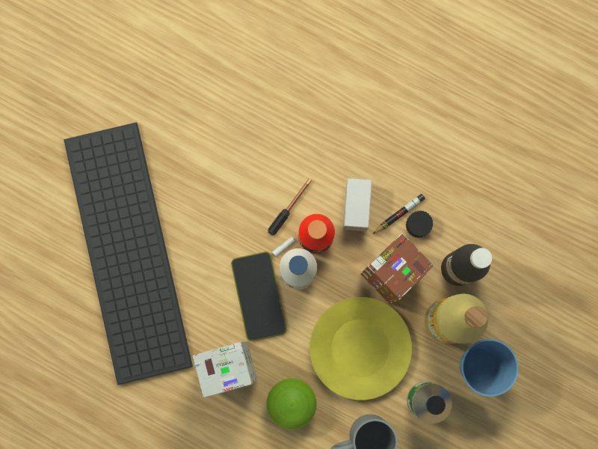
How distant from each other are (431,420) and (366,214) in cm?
35.4

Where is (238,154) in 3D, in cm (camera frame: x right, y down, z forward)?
(-10.5, -12.2, 181.4)

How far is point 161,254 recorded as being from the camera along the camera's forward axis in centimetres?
178.0

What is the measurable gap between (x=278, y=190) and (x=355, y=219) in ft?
0.507

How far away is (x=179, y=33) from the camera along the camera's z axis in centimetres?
183.8

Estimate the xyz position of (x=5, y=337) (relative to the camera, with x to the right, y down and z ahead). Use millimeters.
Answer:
(-502, 194, 1777)

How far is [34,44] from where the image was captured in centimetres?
183.5

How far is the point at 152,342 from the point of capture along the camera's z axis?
176.0 cm

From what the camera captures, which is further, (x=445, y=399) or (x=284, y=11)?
(x=284, y=11)

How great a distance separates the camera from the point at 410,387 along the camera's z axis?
176.9 cm

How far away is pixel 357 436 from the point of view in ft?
5.761

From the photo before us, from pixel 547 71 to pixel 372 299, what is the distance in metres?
0.510

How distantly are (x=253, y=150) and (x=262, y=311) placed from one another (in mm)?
282

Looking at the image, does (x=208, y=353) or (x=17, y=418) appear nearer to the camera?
(x=208, y=353)

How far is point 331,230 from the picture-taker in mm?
1706

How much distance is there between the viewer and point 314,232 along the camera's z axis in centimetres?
167.6

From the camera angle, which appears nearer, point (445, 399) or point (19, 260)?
point (445, 399)

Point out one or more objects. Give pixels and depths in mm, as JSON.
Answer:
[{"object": "marker", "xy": [400, 212], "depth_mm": 1791}]
